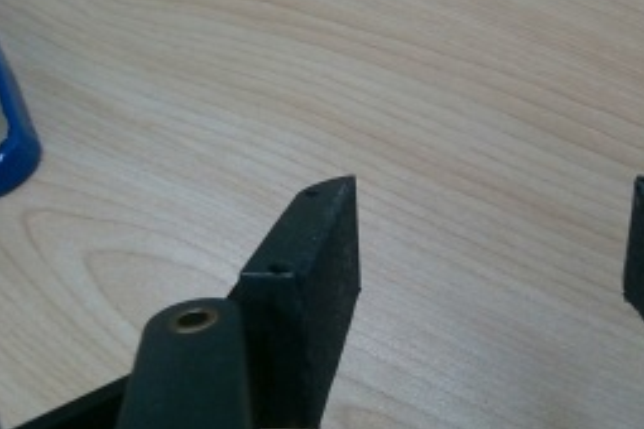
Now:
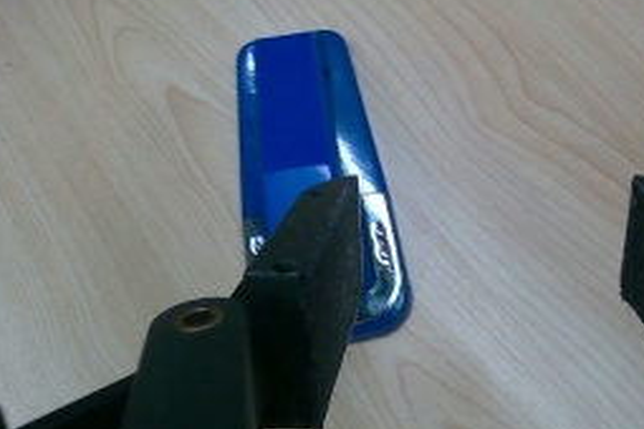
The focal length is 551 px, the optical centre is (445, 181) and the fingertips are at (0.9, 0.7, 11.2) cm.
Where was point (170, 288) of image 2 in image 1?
out of view
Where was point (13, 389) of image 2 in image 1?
out of view
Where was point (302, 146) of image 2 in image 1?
out of view
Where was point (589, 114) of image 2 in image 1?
out of view
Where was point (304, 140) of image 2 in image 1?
out of view
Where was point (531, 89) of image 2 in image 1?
out of view
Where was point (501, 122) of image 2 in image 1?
out of view
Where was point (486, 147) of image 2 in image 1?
[126, 11]
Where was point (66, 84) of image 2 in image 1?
out of view
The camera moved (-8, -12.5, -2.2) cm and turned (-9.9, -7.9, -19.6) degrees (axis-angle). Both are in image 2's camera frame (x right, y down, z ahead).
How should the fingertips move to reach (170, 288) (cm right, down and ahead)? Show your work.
Same point in image 1: out of view, so can't triangulate
Depth ≈ 20.4 cm
Right of the camera = (x − centre x) × depth ÷ focal length = (170 − 445) × 20.4 ÷ 551 = -10.2 cm
Down from the camera = (y − centre y) × depth ÷ focal length = (288 − 181) × 20.4 ÷ 551 = 4.0 cm
From the fingertips = (right, down, depth) − fingertips = (-10.2, 4.0, 20.4) − (0.9, 0.7, 11.2) = (-11.1, 3.3, 9.2) cm
Would closing now pinch that exact spot? no
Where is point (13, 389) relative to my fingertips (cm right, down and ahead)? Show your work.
Same point in image 1: out of view, so can't triangulate
Depth ≈ 18.7 cm
Right of the camera ≈ -14.8 cm
Down from the camera ≈ 7.2 cm
From the fingertips = (right, down, depth) − fingertips = (-14.8, 7.2, 18.7) − (0.9, 0.7, 11.2) = (-15.7, 6.5, 7.5) cm
Would closing now pinch that exact spot? no
